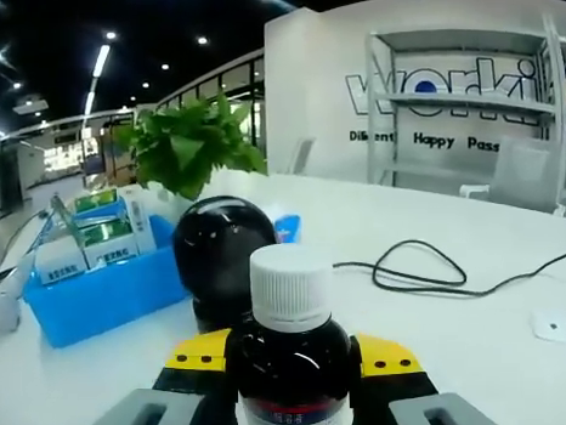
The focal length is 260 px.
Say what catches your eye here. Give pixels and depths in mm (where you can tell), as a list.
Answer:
- dark brown medicine bottle (292, 373): 74 mm
- black cable (437, 271)
- scanner (221, 259): 182 mm

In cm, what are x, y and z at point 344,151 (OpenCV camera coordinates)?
(67.1, -67.9, 273.0)

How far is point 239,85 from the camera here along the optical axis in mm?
4336

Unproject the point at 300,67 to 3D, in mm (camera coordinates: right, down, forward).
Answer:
(175, -1647, 2587)

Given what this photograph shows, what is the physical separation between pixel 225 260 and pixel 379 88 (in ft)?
7.98

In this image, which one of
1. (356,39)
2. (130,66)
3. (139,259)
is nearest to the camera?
(139,259)

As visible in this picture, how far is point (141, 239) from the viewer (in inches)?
12.07

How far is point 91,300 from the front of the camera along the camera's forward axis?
0.21 metres

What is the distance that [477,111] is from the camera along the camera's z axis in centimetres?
162.7

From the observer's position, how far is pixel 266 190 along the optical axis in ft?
2.88

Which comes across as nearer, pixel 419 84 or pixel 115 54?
pixel 419 84

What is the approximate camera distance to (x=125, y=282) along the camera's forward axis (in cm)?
23.8

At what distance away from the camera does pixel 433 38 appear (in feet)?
4.76

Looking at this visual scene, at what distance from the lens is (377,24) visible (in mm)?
2017

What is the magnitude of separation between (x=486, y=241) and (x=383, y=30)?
1.95 meters

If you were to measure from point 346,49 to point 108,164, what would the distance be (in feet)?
17.98

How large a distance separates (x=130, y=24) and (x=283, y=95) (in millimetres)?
2502

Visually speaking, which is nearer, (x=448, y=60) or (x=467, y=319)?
(x=467, y=319)
